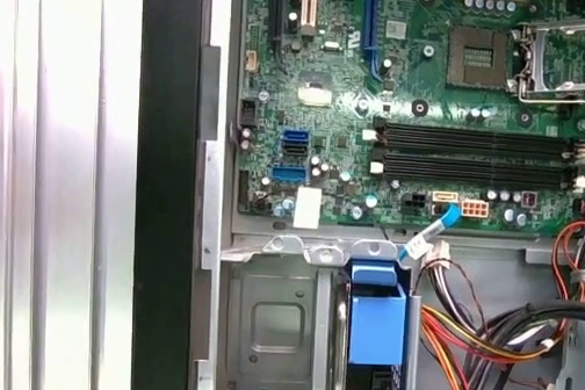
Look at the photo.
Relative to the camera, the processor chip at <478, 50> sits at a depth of 12 inches.
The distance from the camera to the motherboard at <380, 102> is 12 inches.
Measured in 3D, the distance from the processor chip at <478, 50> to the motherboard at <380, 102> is 3 inches.
